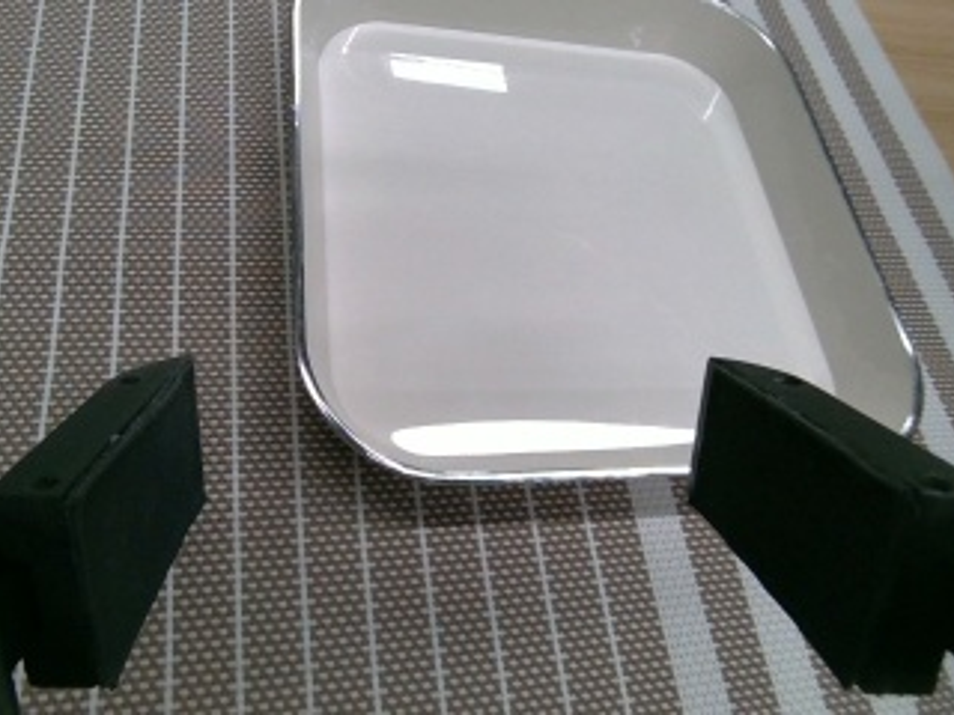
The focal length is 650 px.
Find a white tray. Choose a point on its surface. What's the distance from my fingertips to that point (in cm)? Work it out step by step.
Where the fingertips would meet: at (445, 400), depth ≈ 11.4 cm
White tray: at (561, 254), depth ≈ 17.4 cm
Forward = object depth − fingertip depth = 17.4 − 11.4 = 6.0 cm
Right of the fingertips ≈ 3.6 cm
Down from the fingertips ≈ -3.5 cm
Straight-line distance = √(forward² + right² + down²) = √(6.0² + 3.6² + (-3.5)²) = 7.8 cm
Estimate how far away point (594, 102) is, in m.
0.20
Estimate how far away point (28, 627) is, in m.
0.07
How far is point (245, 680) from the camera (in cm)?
12.1
